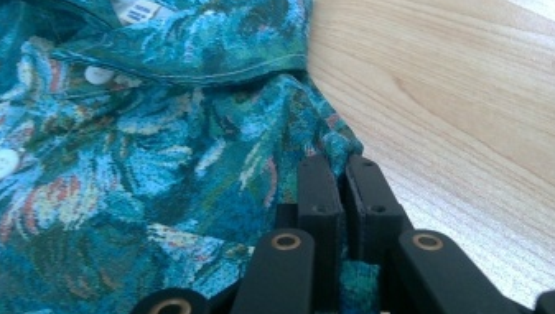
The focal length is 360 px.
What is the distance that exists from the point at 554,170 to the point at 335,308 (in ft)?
0.31

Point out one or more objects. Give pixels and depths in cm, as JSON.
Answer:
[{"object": "shirt", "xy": [137, 155], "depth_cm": 13.8}]

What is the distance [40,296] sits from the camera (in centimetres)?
12.3

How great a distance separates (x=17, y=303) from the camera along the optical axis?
12.3 centimetres

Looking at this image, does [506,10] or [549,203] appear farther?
[506,10]

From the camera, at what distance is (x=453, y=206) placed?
115mm

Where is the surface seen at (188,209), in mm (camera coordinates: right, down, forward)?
(-31, 19, 129)

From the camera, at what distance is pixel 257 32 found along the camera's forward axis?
0.14 metres

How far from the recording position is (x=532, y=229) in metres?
0.11

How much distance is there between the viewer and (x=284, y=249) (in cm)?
6.6

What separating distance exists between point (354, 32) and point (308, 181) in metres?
0.09

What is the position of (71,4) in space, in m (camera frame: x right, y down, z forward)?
(-0.090, -0.068, 0.166)

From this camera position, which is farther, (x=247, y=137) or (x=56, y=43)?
(x=56, y=43)

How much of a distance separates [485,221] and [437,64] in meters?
0.06

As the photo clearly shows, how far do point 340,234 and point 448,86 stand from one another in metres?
0.09

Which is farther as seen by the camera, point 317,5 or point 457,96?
point 317,5

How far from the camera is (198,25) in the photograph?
0.15 meters

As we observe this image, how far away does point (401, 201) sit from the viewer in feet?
0.39
